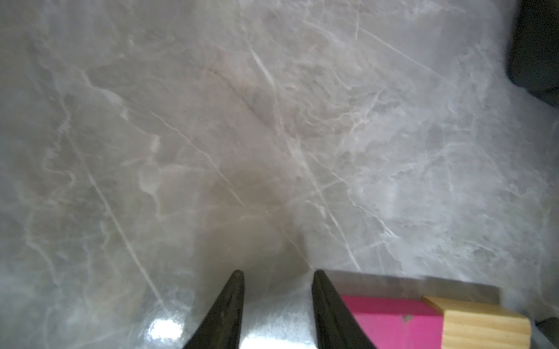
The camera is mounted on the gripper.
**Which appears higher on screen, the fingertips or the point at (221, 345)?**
the fingertips

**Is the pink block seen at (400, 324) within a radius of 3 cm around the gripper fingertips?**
no

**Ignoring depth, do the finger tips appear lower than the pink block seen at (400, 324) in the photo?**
no

